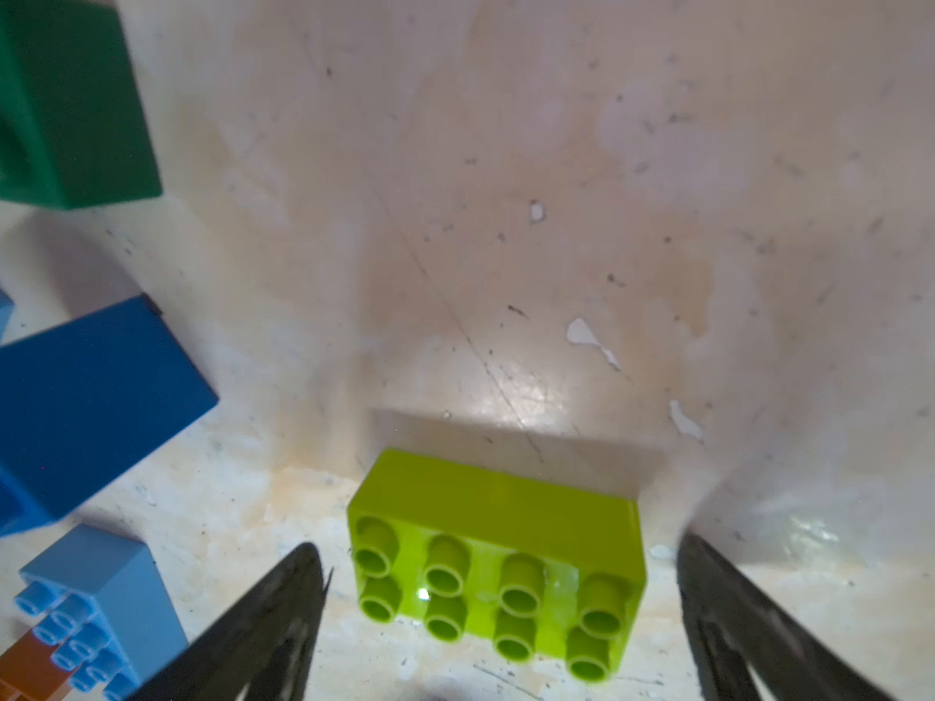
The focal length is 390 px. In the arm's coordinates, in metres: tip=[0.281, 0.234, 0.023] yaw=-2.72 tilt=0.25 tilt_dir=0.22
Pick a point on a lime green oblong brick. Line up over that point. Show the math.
Lime green oblong brick: at (497, 558)
Going straight down, the gripper lands at: (502, 563)
Offset right in the image ≈ 0.001 m
Offset up in the image ≈ 0.012 m
Image right, in the arm's axes = (cos(yaw), sin(yaw)) = (cos(-2.72), sin(-2.72)) = (-0.912, -0.409)
Image up, in the arm's axes = (-sin(yaw), cos(yaw)) = (0.409, -0.912)
Move = offset right × image right + offset up × image up = 0.001 × (-0.912, -0.409) + 0.012 × (0.409, -0.912) = (0.004, -0.011) m
New position = tip + move = (0.281, 0.234) + (0.004, -0.011) = (0.285, 0.223) m
Distance to move = √(0.004² + (-0.011)²) = 0.012 m
Lined up to begin with (within 0.02 m)? 0.012 < 0.02, so yes
